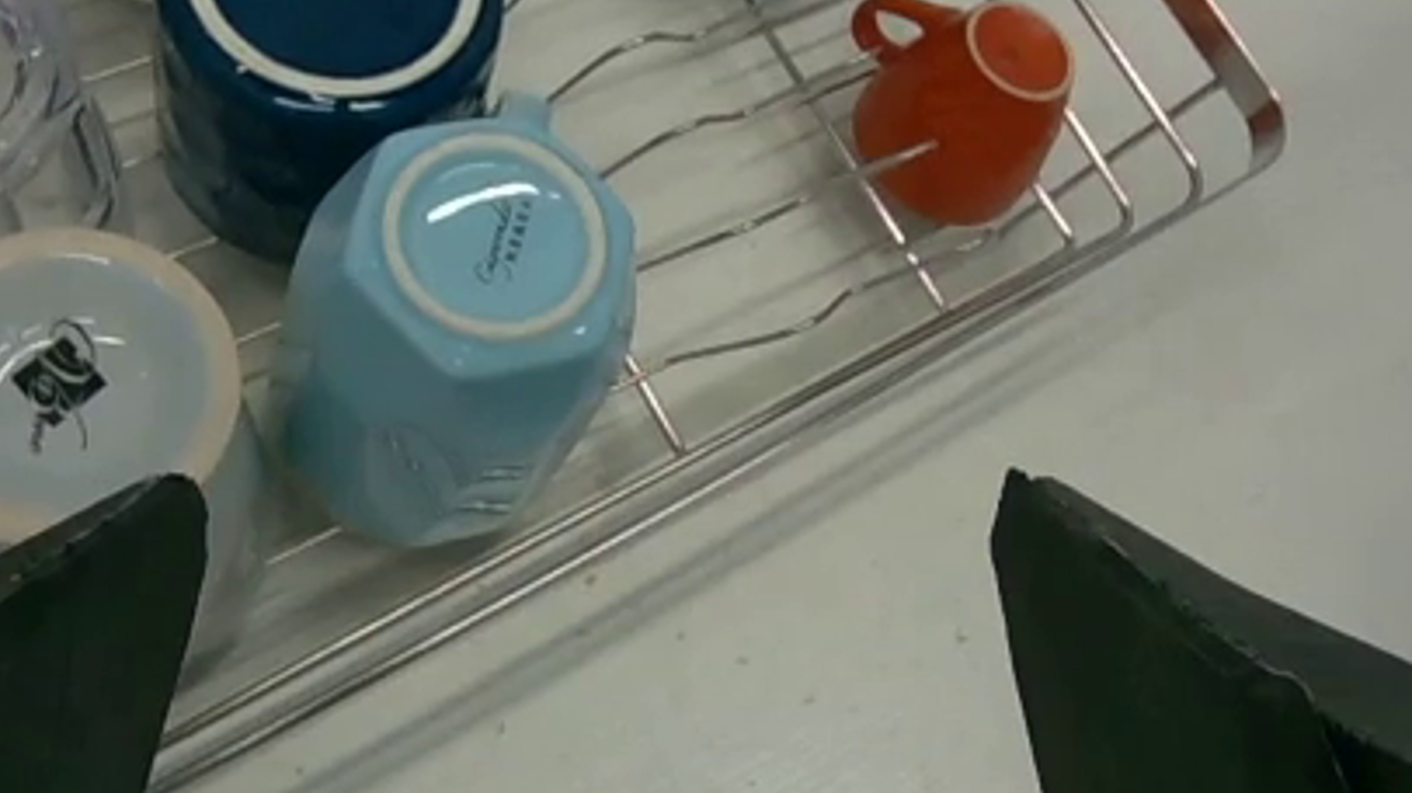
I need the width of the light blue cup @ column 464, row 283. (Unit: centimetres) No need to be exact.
8 cm
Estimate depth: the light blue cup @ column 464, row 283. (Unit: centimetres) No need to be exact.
28 cm
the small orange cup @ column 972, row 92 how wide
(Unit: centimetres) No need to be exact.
7 cm
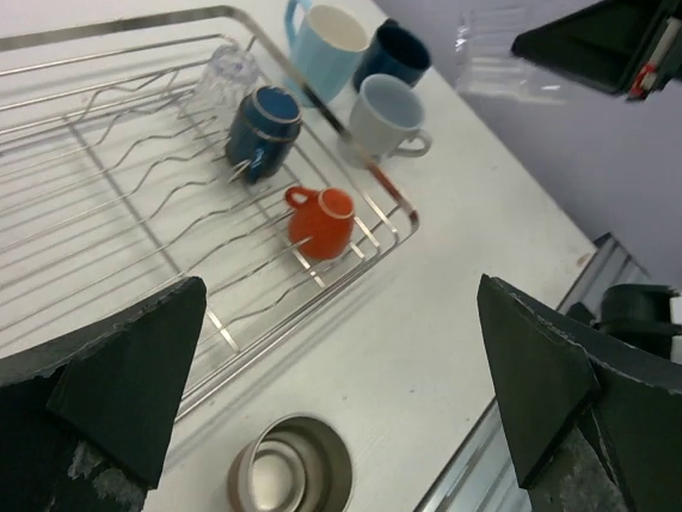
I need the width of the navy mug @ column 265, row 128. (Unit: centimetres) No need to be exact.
6 cm
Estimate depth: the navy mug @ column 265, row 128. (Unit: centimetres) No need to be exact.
44 cm
